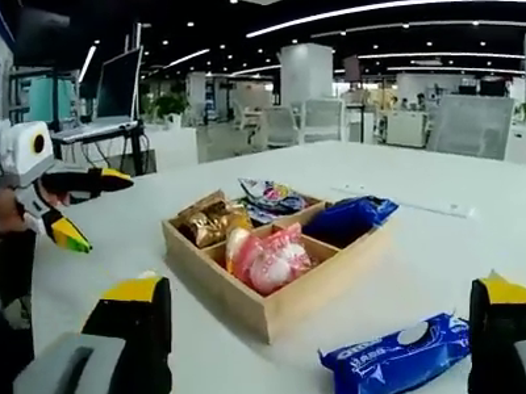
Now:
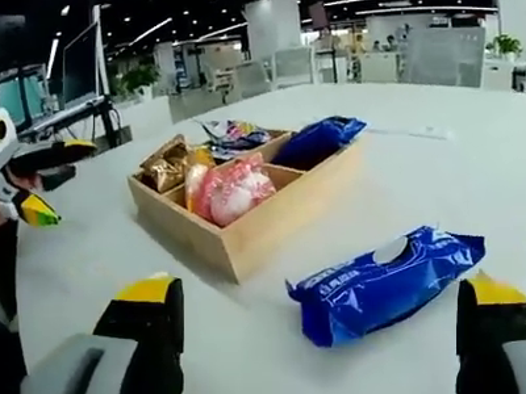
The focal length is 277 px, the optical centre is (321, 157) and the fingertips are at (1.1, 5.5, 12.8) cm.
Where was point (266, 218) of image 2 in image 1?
[301, 289]
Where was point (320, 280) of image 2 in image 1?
[351, 354]
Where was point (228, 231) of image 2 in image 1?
[268, 300]
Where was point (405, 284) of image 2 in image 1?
[422, 362]
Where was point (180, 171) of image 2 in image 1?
[220, 229]
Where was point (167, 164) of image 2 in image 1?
[207, 220]
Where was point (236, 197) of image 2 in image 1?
[276, 267]
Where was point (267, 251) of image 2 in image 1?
[299, 318]
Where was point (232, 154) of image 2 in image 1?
[268, 218]
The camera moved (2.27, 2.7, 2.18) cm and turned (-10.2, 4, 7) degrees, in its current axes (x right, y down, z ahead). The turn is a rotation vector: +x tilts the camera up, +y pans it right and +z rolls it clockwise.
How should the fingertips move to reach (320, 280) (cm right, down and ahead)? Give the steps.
Match in image 1: (351, 354)
Lens distortion: too large to triangulate
Depth by eye ≈ 13.8 cm
Right of the camera ≈ -0.1 cm
Down from the camera ≈ 6.6 cm
From the fingertips = (right, down, depth) − fingertips = (-0.1, 6.6, 13.8) − (1.1, 5.5, 12.8) = (-1.2, 1.1, 1.0) cm
Would closing now pinch that exact spot? maybe
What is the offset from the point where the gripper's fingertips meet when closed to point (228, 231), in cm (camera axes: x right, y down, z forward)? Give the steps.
Match in image 1: (268, 300)
Lens distortion: too large to triangulate
Depth by eye ≈ 17.0 cm
Right of the camera ≈ -6.1 cm
Down from the camera ≈ 4.9 cm
From the fingertips = (right, down, depth) − fingertips = (-6.1, 4.9, 17.0) − (1.1, 5.5, 12.8) = (-7.2, -0.6, 4.2) cm
Would closing now pinch that exact spot? no
